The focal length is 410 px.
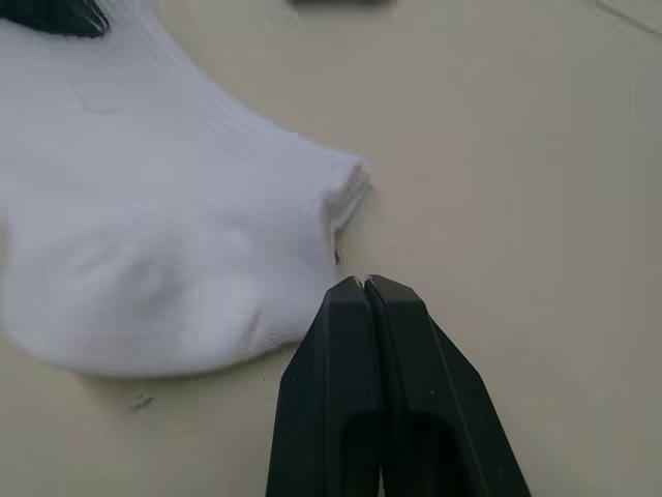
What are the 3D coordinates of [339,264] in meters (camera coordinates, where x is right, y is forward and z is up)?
(0.003, 0.129, -0.006)

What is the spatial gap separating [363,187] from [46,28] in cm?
15.6

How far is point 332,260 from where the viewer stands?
11.0cm

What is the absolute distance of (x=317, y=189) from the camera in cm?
12.3

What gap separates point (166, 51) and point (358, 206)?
0.370 ft

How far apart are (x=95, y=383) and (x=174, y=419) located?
2.2 centimetres

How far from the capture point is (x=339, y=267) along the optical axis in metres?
0.13

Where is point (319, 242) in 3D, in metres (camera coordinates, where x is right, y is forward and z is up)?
(-0.003, 0.111, 0.001)

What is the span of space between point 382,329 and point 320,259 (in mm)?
41

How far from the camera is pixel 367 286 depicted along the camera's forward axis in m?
0.08

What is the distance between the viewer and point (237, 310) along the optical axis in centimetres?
9.3

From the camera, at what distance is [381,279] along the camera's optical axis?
0.282 ft

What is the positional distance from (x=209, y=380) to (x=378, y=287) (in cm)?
4.4

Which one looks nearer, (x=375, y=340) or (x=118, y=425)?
(x=375, y=340)

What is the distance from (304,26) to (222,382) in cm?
19.0

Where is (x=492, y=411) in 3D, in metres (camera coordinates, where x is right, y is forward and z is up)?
(0.024, 0.061, -0.025)

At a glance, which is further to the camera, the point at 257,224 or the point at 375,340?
the point at 257,224

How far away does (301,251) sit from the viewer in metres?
0.11

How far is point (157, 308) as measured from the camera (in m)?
0.09

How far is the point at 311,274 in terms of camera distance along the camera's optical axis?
0.10m
